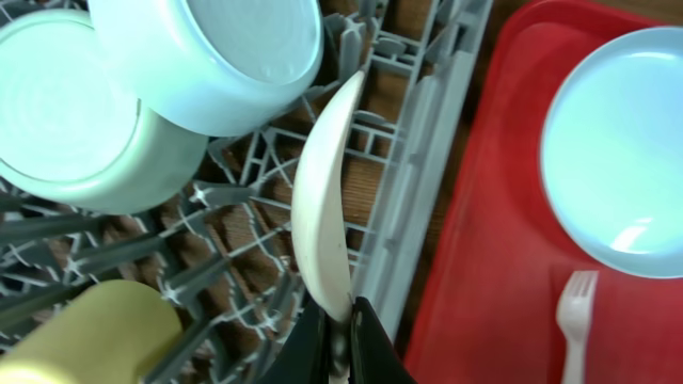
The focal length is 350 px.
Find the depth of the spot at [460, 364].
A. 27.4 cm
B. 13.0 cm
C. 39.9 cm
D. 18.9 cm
A.
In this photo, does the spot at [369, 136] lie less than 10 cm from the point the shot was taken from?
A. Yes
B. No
B.
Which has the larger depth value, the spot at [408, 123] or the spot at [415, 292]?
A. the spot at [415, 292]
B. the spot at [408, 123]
A.
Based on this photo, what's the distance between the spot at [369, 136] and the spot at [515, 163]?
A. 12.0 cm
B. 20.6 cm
A.
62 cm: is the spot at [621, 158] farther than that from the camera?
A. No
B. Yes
A.
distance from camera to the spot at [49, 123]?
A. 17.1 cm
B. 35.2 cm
A.
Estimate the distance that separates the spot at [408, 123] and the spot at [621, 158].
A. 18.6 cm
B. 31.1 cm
A.
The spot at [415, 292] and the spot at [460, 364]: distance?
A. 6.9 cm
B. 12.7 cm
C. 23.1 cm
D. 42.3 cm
A.
